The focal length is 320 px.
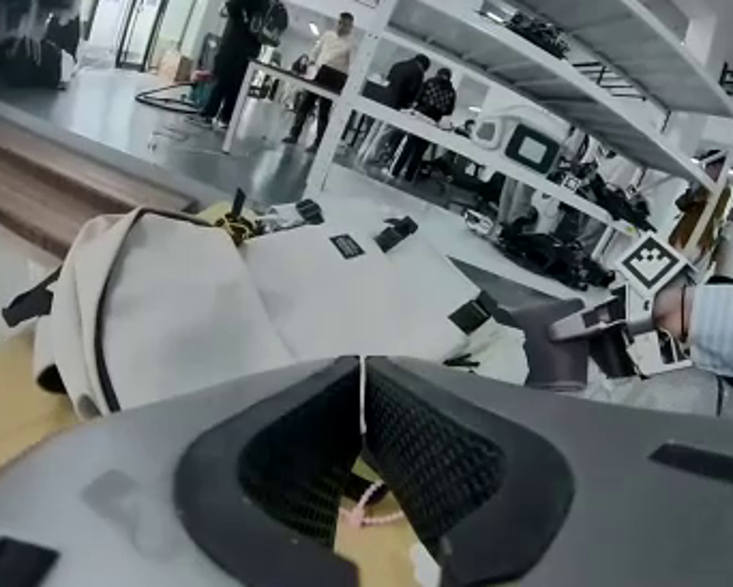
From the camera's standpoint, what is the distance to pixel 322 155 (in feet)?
3.383

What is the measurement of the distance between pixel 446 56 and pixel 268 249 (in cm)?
157.8

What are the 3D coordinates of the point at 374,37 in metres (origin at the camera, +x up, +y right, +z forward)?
(0.808, 0.030, 0.819)

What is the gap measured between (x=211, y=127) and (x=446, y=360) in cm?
314.3

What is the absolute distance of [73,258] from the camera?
0.780 ft

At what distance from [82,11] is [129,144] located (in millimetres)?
2932

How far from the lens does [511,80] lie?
4.485 ft

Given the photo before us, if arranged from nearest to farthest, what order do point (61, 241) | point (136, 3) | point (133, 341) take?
point (133, 341)
point (61, 241)
point (136, 3)

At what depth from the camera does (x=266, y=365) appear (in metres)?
0.248

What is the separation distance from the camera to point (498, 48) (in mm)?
949

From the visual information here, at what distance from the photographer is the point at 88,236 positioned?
26.1 cm

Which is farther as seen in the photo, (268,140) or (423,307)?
(268,140)

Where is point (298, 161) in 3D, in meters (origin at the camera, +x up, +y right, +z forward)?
(1.187, -0.626, 2.745)

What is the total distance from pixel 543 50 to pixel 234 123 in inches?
82.57

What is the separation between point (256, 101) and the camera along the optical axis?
390.9 centimetres

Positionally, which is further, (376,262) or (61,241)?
(61,241)

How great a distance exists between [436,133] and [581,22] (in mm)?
1120

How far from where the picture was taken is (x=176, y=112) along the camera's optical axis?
2516 mm

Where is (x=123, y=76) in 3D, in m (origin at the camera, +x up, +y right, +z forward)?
(2.587, -3.195, 2.896)

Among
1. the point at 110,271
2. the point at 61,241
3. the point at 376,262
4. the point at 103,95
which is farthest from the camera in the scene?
the point at 103,95

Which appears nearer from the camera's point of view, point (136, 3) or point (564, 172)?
point (564, 172)

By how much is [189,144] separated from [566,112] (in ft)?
8.302

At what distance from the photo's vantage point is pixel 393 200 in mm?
1452
